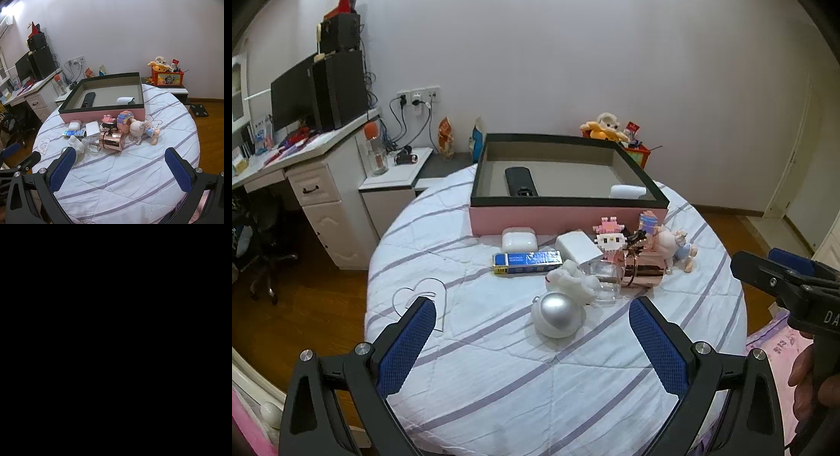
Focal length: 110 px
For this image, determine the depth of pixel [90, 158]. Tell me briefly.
About 24.3cm.
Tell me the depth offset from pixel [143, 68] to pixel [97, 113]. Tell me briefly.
Estimated -84.0cm.
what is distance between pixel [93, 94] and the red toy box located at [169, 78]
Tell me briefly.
approx 85.7cm
